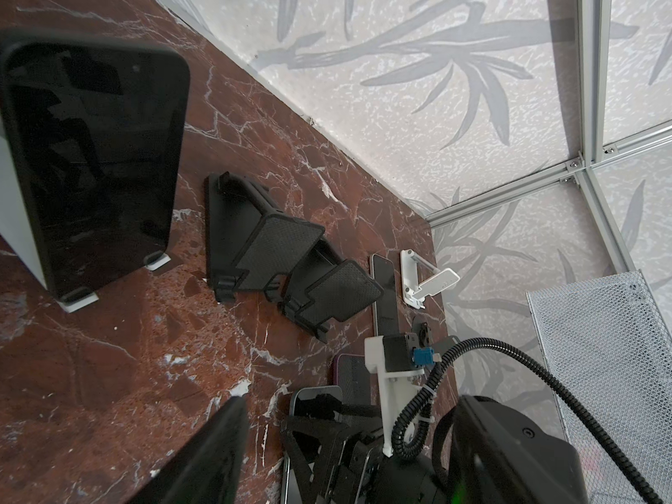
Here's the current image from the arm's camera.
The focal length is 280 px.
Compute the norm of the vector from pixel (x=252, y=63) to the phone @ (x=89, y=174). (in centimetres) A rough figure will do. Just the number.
36
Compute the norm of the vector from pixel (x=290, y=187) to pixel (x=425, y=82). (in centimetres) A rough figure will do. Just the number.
29
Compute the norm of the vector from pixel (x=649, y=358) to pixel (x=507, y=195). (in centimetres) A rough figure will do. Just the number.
41
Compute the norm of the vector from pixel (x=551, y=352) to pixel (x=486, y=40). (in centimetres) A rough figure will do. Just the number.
53
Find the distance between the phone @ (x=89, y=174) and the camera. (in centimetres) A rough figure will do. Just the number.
14
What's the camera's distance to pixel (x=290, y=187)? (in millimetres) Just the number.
395
